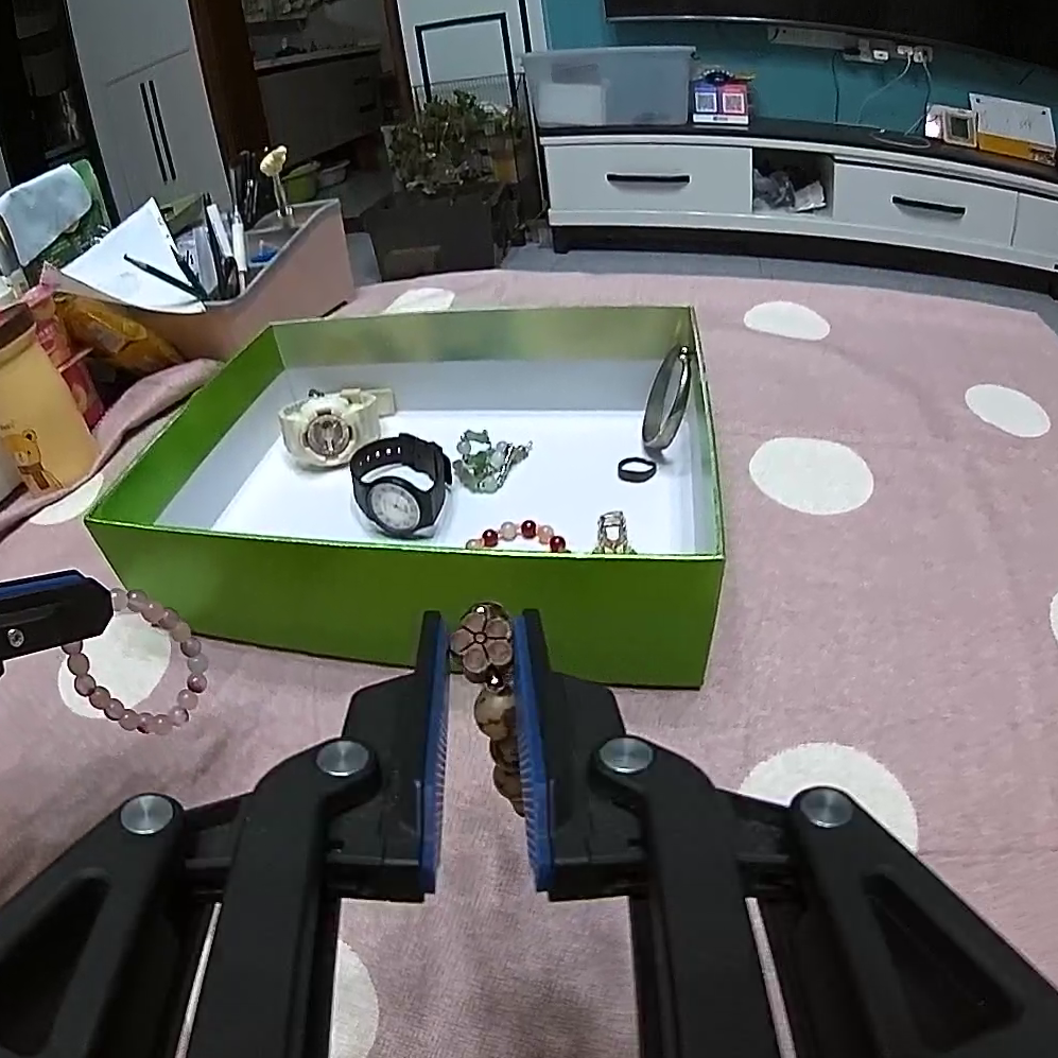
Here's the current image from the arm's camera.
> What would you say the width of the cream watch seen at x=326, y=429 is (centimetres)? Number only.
6.1
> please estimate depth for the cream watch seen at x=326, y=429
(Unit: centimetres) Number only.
38.5
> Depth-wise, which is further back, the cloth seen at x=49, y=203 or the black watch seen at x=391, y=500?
cloth
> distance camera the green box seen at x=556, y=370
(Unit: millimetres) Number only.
394
